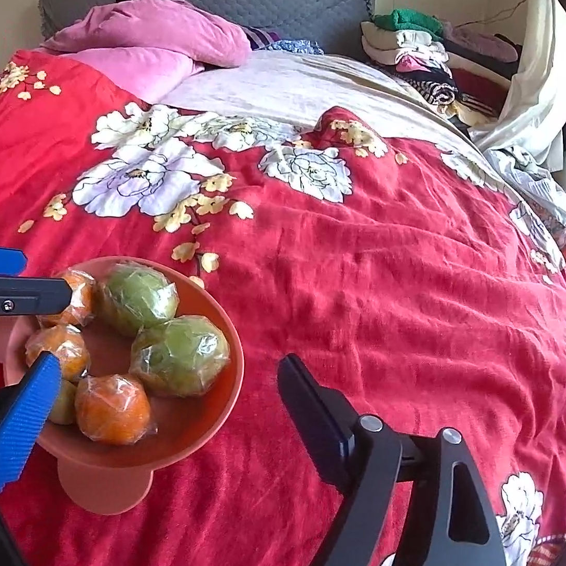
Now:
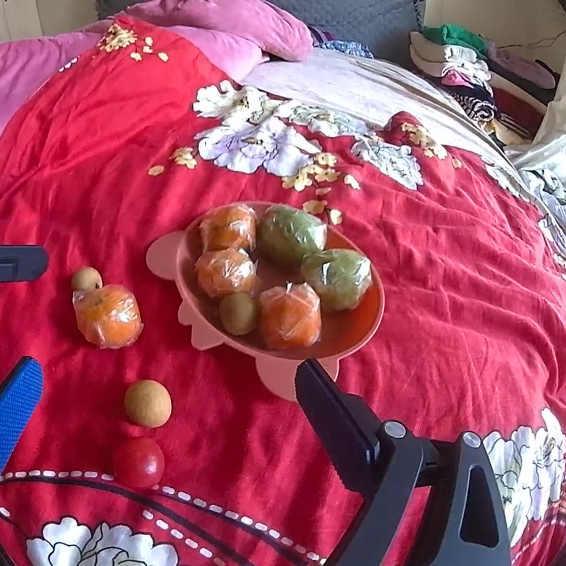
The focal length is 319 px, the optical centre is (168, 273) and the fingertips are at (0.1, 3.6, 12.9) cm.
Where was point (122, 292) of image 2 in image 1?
out of view
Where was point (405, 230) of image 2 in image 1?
[308, 267]
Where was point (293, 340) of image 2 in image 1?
[103, 441]
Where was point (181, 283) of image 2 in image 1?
[9, 367]
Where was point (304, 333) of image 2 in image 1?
[115, 435]
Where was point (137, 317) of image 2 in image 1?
out of view
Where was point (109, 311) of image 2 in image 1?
out of view
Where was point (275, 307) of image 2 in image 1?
[81, 405]
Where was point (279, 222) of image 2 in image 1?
[109, 290]
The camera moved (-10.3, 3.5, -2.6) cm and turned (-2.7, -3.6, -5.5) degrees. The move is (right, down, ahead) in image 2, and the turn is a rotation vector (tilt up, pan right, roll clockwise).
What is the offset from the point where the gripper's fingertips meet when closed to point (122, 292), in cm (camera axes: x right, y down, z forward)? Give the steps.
Match in image 1: out of view, so can't triangulate
Depth ≈ 19.7 cm
Right of the camera = (x - centre x) × depth / focal length = (122 - 168) × 19.7 / 319 = -2.8 cm
Down from the camera = (y - centre y) × depth / focal length = (292 - 273) × 19.7 / 319 = 1.2 cm
Offset = (right, down, depth) - fingertips = (-2.8, 1.2, 19.7) - (0.1, 3.6, 12.9) = (-2.9, -2.4, 6.8) cm
Between the fingers? no
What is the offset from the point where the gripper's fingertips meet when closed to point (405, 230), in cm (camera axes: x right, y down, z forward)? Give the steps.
Match in image 1: (308, 267)
Lens distortion: too large to triangulate
Depth ≈ 22.5 cm
Right of the camera ≈ 21.3 cm
Down from the camera ≈ -3.8 cm
Offset = (right, down, depth) - fingertips = (21.3, -3.8, 22.5) - (0.1, 3.6, 12.9) = (21.2, -7.4, 9.6) cm
Between the fingers? no
